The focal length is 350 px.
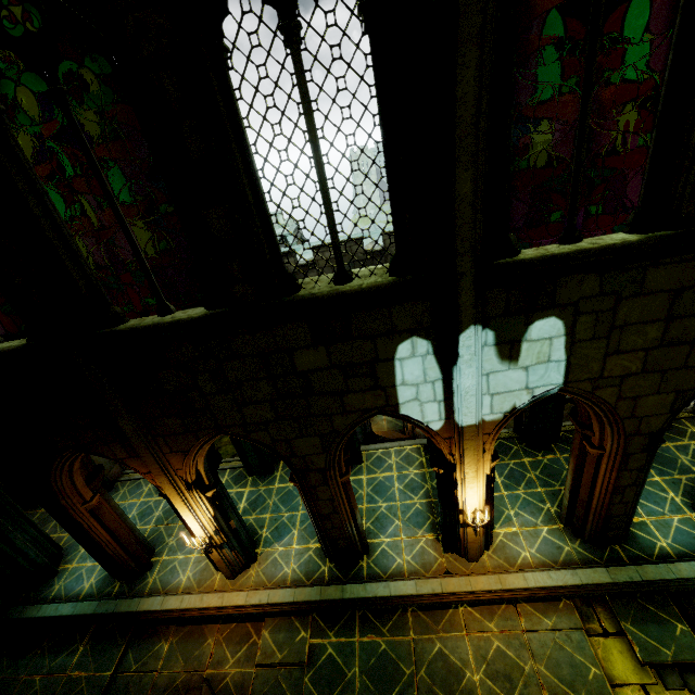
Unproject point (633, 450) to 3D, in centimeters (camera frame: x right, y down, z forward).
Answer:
(520, 187, 632)

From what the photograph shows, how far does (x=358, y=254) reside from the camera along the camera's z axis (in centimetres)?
1811

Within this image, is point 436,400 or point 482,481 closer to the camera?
point 436,400

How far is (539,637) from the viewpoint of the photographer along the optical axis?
6852mm

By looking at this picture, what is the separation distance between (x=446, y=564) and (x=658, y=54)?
30095 millimetres

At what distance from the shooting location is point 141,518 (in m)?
11.0

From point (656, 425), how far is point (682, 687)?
458 cm

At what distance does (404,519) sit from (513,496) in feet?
9.67

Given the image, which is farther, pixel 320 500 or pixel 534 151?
pixel 534 151

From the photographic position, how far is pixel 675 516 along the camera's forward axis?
8.08m

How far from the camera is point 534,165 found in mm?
53156

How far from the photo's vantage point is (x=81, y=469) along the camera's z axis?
7.96m

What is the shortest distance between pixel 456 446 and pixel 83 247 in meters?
6.86

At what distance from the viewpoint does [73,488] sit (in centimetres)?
777

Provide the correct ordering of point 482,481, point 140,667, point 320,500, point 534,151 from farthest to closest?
1. point 534,151
2. point 140,667
3. point 320,500
4. point 482,481

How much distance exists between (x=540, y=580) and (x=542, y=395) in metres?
4.48

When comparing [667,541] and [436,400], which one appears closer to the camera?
[436,400]

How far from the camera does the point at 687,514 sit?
8.06 meters

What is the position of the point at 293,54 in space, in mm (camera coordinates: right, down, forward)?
(-591, -3216, 3818)

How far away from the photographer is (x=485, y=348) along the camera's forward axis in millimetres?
5336

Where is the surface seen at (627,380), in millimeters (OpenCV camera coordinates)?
(4467, 529, 5551)

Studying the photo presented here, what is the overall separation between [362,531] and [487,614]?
3.04 meters

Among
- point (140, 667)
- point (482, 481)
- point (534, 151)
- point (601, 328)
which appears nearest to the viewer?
point (601, 328)
